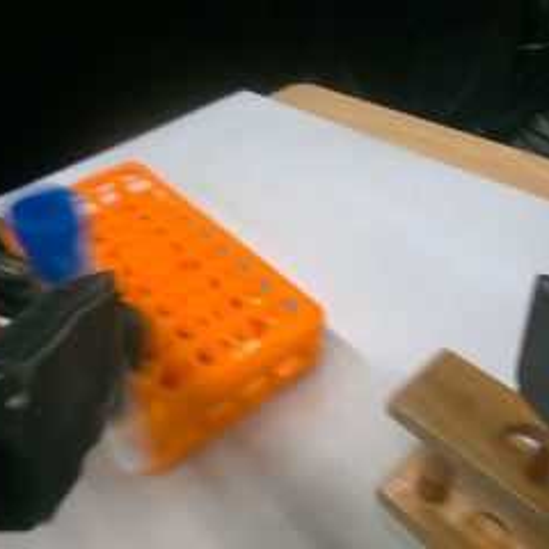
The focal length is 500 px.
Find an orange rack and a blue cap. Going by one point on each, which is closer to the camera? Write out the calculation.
Orange rack: pixel (234, 321), depth ≈ 26.7 cm
Blue cap: pixel (42, 211), depth ≈ 16.6 cm
Depths: 16.6 < 26.7
Answer: blue cap
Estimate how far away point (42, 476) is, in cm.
6.6
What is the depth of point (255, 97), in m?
0.611
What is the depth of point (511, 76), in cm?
150.9
